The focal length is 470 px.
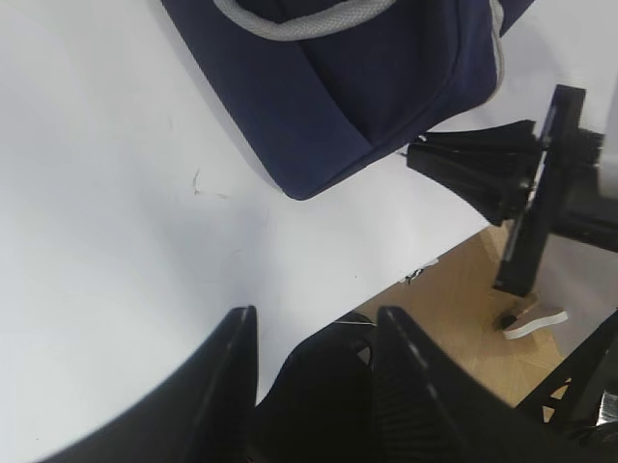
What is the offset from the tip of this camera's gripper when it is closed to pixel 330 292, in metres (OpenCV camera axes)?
(0.017, 0.037, 0.303)

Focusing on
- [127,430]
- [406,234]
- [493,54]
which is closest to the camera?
[127,430]

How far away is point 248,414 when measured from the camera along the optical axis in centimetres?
10.7

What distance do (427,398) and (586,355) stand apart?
0.59 metres

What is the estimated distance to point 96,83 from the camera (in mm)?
368

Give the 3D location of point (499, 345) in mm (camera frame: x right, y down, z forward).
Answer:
(567, 388, 1423)

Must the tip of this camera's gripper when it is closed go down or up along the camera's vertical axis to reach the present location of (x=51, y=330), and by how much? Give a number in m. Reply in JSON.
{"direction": "down", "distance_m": 0.050}

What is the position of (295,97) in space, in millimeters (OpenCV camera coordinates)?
(-9, -78, 315)

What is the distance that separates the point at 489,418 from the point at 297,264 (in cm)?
34.5

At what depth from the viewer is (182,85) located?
0.39 meters

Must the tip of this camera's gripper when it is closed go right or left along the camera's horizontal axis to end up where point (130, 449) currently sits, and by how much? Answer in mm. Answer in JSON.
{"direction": "left", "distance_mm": 26}

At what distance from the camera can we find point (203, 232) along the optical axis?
38.7 cm

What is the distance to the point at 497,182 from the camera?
0.27 metres

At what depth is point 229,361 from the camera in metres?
0.09

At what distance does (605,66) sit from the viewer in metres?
0.56

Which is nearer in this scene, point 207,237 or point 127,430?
point 127,430

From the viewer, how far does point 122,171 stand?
0.37 meters

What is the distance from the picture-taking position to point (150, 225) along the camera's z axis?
372mm

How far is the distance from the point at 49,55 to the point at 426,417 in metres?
0.38

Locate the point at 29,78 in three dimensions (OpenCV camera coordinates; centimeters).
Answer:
(-20.5, -10.0, 35.2)

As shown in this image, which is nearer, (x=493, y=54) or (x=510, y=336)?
(x=493, y=54)

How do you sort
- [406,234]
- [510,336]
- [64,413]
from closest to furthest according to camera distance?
[64,413] → [406,234] → [510,336]

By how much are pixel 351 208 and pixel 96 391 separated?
25.3 centimetres

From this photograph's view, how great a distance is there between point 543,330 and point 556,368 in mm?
995

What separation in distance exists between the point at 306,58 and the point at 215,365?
24.6 cm

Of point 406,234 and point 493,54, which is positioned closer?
point 493,54

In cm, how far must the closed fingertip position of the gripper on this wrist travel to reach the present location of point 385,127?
19.2
